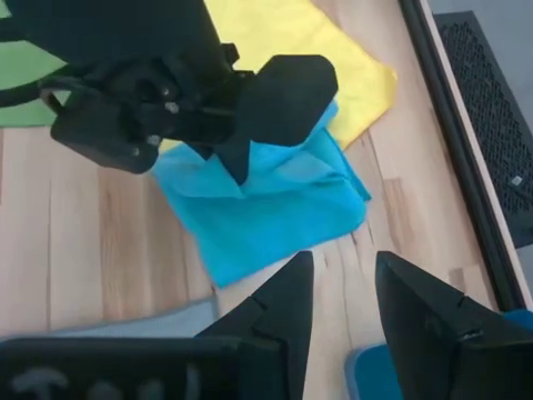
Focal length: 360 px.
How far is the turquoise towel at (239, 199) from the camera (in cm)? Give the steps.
Physical span: about 18.6 cm
Edge pixels: (183, 224), (342, 155)
Apparent span = sqrt((342 - 183)^2 + (224 - 155)^2) = 173 px
Depth = focal length * physical span / apparent span = 360 * 18.6 / 173 = 38.7 cm
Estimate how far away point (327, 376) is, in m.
0.351
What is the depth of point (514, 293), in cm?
39.2
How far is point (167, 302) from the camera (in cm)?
34.7
